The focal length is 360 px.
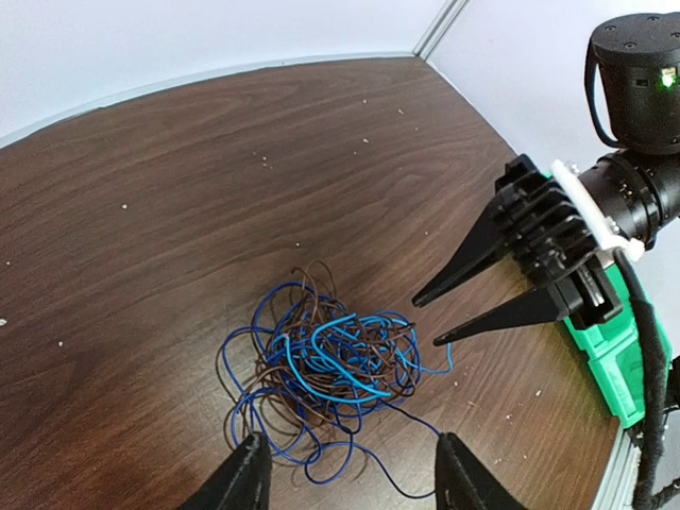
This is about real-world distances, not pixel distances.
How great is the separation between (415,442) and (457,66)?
0.69 metres

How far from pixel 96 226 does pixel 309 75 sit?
0.34 meters

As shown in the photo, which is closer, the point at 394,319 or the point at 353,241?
the point at 394,319

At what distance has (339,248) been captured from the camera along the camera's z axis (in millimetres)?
326

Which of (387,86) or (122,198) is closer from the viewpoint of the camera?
(122,198)

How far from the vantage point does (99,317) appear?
0.695 ft

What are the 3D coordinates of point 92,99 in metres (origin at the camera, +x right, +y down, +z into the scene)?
(-0.272, -0.177, 0.285)

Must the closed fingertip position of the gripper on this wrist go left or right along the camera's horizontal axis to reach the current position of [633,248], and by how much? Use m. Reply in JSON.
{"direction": "right", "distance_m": 0.103}

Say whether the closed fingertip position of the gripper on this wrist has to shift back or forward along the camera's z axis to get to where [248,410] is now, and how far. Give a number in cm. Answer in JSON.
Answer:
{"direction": "forward", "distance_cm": 13.7}

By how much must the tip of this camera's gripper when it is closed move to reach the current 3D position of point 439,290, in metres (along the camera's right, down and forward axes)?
(0.051, -0.039, 0.110)

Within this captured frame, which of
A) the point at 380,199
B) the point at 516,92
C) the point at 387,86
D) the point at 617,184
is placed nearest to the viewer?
the point at 617,184

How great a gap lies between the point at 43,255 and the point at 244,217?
17.7 centimetres

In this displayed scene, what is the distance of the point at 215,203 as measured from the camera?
0.29 metres

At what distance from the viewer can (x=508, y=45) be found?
545 mm

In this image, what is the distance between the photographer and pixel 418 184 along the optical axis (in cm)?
41.8

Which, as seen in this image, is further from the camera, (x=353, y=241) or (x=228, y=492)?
(x=353, y=241)

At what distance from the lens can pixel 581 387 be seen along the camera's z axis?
38.4 cm

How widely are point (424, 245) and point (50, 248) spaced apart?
13.86 inches

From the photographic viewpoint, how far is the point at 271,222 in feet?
1.01

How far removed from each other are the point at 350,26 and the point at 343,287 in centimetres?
42.7

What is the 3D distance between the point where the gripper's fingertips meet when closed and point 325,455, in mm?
167

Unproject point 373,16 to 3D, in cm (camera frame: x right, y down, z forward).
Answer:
(4.0, -40.3, 48.2)

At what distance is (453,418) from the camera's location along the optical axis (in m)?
0.29

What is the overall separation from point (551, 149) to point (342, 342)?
58.2cm

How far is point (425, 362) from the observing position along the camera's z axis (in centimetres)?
30.6

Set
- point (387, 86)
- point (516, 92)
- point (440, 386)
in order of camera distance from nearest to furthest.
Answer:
point (440, 386)
point (387, 86)
point (516, 92)

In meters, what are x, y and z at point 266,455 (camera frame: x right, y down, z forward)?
(-0.023, 0.053, 0.088)
